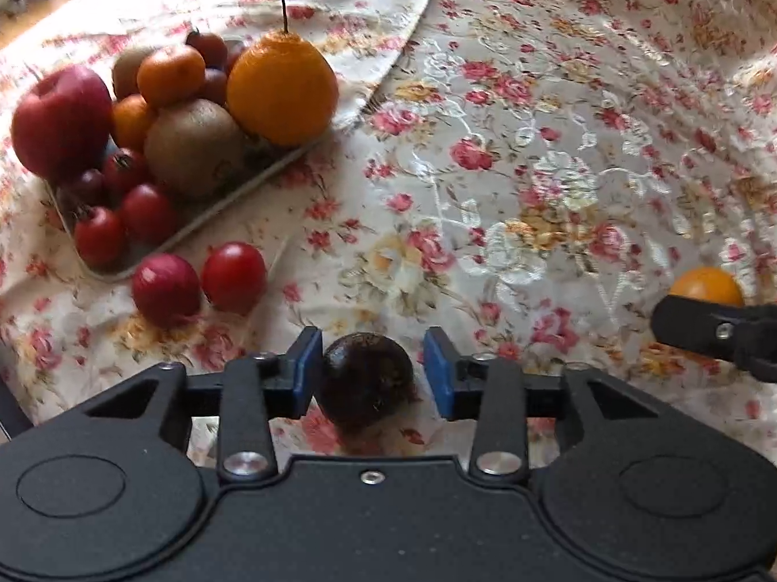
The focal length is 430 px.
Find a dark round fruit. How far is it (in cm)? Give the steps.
Position in the image: (366, 388)
Edges: (318, 405), (406, 352)
Apparent size = sqrt((406 - 318)**2 + (405 - 352)**2) = 103 px
True size ~ 4.1 cm
Distance from the camera = focal length * true size / apparent size = 430 * 4.1 / 103 = 17.1 cm
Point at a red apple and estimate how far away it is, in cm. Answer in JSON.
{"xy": [62, 128], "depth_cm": 19.7}
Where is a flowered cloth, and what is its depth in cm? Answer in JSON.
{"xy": [542, 139], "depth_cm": 25.4}
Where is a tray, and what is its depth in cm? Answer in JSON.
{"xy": [209, 214], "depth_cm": 22.7}
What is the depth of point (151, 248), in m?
0.21
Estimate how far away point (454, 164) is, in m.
0.24
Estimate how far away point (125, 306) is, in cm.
19.6
